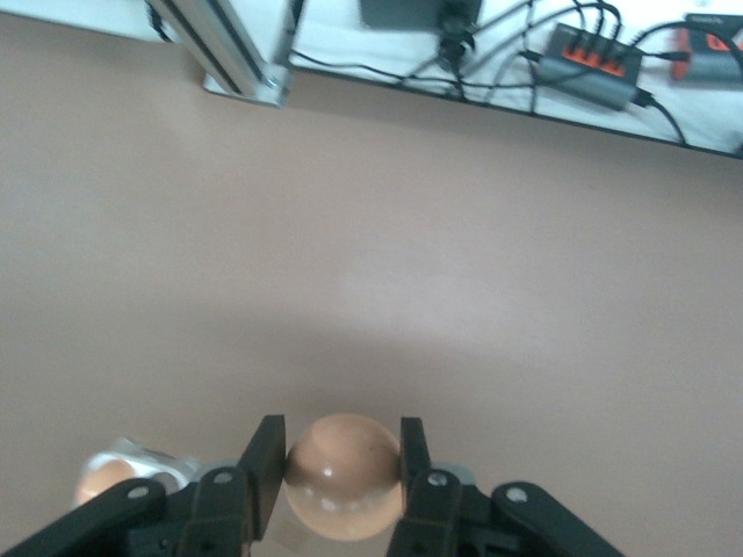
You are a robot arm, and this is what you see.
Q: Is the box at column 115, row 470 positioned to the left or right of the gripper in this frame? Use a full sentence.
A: The box at column 115, row 470 is positioned to the gripper's left.
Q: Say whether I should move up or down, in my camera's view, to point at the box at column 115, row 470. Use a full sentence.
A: To point straight at the box at column 115, row 470, the robot's hand shifts in its camera picture down.
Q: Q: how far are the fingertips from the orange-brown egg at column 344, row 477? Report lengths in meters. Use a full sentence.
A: The orange-brown egg at column 344, row 477 sits 0.018 m from the gripper's fingertips.
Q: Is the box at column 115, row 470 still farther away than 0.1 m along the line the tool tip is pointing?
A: Yes
